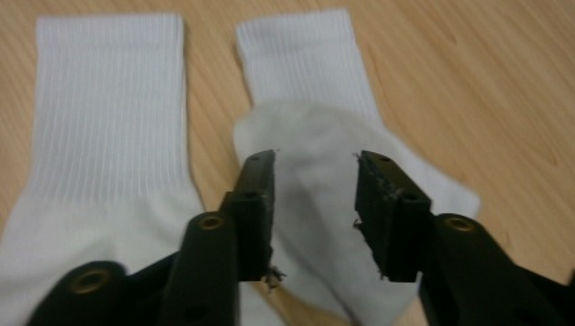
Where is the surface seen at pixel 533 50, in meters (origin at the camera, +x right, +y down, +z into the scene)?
(0.171, -0.078, 0.203)

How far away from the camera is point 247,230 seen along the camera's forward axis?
0.075 metres

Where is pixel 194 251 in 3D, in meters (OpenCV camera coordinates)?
(-0.019, 0.019, 0.062)

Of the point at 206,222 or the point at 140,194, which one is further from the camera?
the point at 140,194

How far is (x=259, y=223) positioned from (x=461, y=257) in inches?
1.76

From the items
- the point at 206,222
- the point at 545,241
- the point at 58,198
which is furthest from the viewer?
the point at 545,241

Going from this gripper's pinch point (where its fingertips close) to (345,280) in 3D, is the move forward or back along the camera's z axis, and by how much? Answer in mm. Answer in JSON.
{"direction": "forward", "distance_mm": 22}

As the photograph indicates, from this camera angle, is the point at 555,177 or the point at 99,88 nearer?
the point at 99,88

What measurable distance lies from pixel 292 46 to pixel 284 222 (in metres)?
0.103

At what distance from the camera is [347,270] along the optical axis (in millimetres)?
136

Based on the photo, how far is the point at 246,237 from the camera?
7.5 centimetres

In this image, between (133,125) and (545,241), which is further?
(545,241)

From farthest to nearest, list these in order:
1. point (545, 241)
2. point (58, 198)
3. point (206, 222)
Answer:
point (545, 241) → point (58, 198) → point (206, 222)

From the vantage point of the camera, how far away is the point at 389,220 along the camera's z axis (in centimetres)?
7.4

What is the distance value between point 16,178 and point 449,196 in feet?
0.720

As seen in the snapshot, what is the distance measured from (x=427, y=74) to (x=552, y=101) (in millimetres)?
89

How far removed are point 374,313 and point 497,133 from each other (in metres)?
0.135

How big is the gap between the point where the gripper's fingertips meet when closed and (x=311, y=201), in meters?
0.034

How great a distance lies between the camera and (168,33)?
0.527 ft

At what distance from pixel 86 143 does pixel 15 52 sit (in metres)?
0.064

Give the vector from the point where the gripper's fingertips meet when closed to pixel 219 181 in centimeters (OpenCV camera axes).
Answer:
(-4.3, 0.3, 3.8)

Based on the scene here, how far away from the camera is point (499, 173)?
17.5 cm

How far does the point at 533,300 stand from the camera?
0.161 ft

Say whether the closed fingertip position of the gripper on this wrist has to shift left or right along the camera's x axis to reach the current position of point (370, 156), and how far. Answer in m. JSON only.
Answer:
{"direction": "right", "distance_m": 0.018}

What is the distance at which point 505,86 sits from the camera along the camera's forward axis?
0.192 metres

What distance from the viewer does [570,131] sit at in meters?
0.191

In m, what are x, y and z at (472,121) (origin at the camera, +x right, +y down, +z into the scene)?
(0.115, -0.025, 0.182)
